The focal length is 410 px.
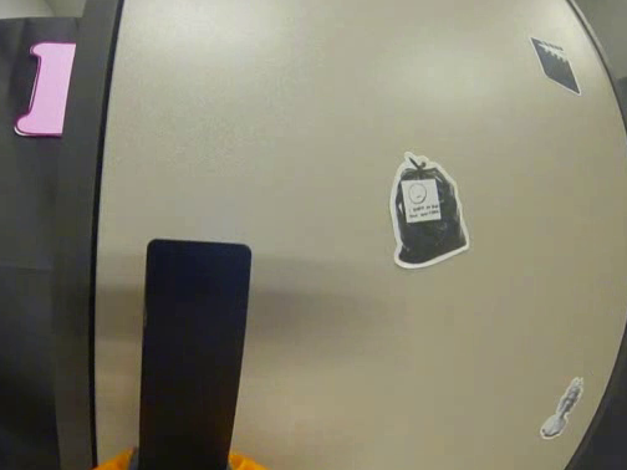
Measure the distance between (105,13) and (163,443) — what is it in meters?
0.205

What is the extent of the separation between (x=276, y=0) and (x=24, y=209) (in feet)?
2.868

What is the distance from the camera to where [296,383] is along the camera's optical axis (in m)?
0.161

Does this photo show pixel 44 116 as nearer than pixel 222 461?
No

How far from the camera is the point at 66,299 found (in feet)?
0.442

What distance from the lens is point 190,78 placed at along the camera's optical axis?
0.152 meters

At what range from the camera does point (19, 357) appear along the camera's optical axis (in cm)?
67.7

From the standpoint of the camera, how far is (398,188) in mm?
176

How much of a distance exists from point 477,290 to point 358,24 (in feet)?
0.508

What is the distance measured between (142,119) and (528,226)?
0.645ft

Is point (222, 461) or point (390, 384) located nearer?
point (222, 461)

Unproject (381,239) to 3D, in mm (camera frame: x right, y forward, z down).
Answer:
(29, 173, 2)

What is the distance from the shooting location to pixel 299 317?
16.2 cm

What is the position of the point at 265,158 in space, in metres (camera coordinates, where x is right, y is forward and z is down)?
(-0.018, 0.159, -0.035)

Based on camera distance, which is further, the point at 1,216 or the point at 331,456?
the point at 1,216

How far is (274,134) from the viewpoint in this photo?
0.161 meters

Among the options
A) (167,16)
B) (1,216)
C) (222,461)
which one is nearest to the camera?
(222,461)

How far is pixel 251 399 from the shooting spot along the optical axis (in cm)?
15.5

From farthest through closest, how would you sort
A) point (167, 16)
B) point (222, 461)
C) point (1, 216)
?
point (1, 216) > point (167, 16) > point (222, 461)

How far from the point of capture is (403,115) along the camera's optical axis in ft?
0.588

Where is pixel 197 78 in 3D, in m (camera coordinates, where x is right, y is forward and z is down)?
(-0.043, 0.153, -0.075)

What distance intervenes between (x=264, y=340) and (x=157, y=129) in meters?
0.105

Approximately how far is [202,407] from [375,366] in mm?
88
